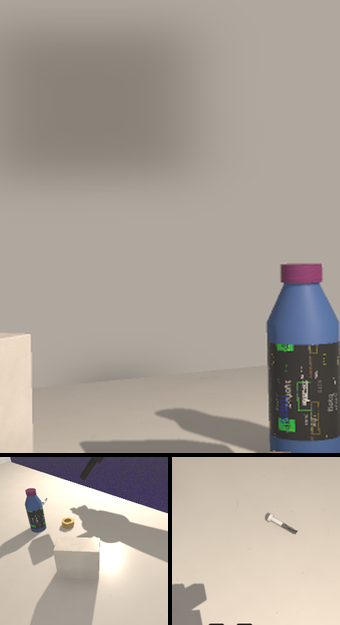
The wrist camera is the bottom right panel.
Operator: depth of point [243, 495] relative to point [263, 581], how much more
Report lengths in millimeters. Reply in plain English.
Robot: That's about 54 millimetres.
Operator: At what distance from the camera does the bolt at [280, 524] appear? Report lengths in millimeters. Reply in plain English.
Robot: It's roughly 312 millimetres from the lens.
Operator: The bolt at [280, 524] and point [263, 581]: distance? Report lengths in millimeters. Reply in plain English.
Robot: Best guess: 76 millimetres.
